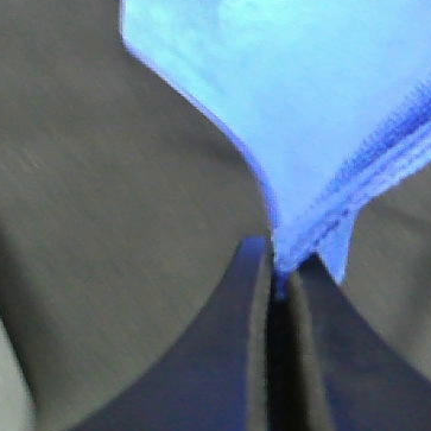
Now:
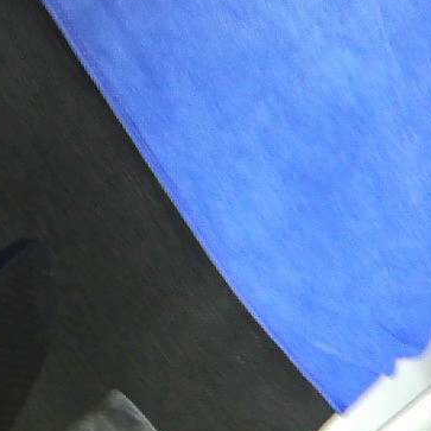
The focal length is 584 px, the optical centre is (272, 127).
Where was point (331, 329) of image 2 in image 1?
out of view
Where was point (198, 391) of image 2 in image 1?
out of view
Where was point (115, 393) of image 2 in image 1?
out of view
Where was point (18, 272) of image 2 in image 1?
on the gripper
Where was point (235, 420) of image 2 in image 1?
out of view
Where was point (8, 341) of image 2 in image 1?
on the gripper
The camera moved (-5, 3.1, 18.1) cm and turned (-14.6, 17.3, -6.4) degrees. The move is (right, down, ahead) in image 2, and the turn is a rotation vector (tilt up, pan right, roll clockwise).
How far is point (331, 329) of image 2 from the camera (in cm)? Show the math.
Same point in image 1: out of view, so can't triangulate
Depth ≈ 28.6 cm
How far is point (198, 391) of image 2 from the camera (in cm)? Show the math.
Same point in image 1: out of view, so can't triangulate
Depth ≈ 27.7 cm
